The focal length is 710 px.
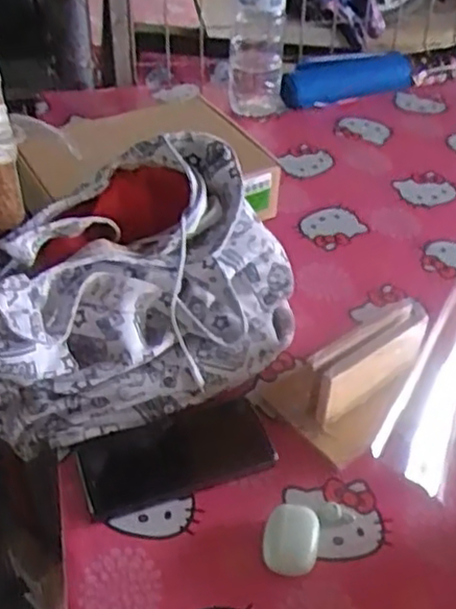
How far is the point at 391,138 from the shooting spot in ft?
3.45

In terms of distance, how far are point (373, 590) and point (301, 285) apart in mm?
353

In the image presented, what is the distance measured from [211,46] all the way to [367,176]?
431 millimetres

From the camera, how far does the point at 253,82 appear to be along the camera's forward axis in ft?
3.43

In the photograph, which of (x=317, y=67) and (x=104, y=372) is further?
(x=317, y=67)

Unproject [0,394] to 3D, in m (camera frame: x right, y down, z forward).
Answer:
(-0.199, 0.079, 0.615)

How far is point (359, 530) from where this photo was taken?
0.56 meters

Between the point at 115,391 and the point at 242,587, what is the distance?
0.656 feet

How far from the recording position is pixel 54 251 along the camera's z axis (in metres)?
0.63

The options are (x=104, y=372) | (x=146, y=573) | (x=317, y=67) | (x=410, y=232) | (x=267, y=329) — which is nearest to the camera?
(x=146, y=573)

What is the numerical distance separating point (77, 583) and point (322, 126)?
2.447 ft

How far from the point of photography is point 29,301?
0.56 meters

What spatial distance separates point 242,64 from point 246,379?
0.59 meters

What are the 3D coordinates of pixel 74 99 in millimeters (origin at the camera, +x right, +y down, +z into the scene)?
(-241, -320, 1131)

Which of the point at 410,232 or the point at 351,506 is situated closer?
the point at 351,506

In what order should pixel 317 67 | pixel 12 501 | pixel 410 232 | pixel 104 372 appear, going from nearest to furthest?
pixel 104 372, pixel 410 232, pixel 317 67, pixel 12 501

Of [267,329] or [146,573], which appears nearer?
[146,573]

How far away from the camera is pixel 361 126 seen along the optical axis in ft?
3.48

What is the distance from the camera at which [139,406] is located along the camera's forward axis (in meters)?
0.63

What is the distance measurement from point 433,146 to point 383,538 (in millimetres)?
641

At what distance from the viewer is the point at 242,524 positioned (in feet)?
1.83

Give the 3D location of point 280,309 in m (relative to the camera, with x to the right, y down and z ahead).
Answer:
(0.051, 0.005, 0.692)

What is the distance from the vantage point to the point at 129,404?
2.047 feet
